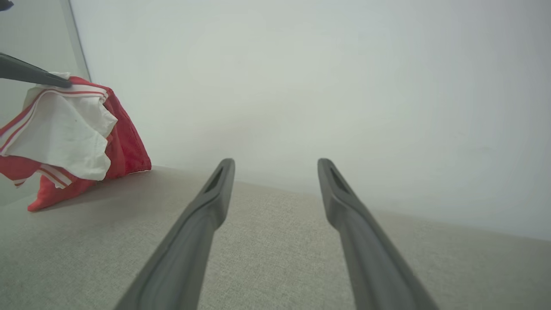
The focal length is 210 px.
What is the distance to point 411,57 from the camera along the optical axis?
410 mm

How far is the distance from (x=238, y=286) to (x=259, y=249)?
53 millimetres

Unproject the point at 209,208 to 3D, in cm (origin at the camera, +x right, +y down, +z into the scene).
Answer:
(-2.5, 2.1, 8.1)

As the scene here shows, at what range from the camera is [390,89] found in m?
0.443

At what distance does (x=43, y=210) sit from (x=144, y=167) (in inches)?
8.14

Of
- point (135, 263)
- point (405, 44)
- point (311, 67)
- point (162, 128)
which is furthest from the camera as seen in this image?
point (162, 128)

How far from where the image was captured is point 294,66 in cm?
51.0

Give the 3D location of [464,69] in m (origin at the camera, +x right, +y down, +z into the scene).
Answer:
(0.359, -0.157, 0.381)

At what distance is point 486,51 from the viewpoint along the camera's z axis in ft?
1.178

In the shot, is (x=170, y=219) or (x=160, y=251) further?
(x=170, y=219)

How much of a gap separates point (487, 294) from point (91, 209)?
1.882 ft

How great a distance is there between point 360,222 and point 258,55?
0.546 m

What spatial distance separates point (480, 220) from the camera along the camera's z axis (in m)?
0.450

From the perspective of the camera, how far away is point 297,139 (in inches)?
22.35

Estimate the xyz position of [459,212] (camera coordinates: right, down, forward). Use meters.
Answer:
(0.421, 0.134, 0.461)

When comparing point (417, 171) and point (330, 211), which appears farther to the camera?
point (417, 171)

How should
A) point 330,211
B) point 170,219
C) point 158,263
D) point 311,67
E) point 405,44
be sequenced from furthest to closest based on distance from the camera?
point 311,67 → point 405,44 → point 170,219 → point 330,211 → point 158,263

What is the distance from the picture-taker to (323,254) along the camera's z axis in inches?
10.09

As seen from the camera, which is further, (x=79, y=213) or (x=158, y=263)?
(x=79, y=213)

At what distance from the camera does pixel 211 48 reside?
1.930 ft

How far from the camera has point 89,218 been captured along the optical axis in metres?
0.336

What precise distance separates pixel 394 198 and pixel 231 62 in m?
0.552

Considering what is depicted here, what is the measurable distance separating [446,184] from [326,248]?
37.2 cm
